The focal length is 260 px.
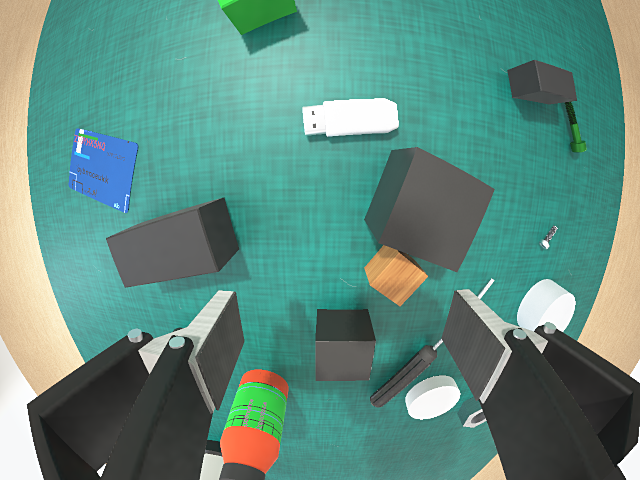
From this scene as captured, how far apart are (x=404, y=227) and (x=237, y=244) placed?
105mm

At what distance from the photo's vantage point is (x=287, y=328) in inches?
7.25

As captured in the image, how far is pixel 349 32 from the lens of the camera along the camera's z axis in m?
0.122

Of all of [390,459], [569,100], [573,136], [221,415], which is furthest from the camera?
[390,459]

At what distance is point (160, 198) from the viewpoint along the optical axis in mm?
156

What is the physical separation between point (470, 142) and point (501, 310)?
141mm

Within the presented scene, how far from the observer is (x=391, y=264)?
140mm

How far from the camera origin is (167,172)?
0.494ft

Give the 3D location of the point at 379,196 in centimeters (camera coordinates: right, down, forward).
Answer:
(3.3, -2.4, 13.9)

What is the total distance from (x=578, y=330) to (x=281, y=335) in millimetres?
349

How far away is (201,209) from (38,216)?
0.824 feet

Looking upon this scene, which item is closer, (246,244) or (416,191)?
(416,191)

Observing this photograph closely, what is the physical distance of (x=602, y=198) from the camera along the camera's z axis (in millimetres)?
143

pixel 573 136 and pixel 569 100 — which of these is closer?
pixel 569 100

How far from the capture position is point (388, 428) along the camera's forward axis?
0.744ft

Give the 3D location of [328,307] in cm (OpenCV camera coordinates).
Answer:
(0.6, 4.7, 17.8)

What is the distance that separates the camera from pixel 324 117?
0.431 feet
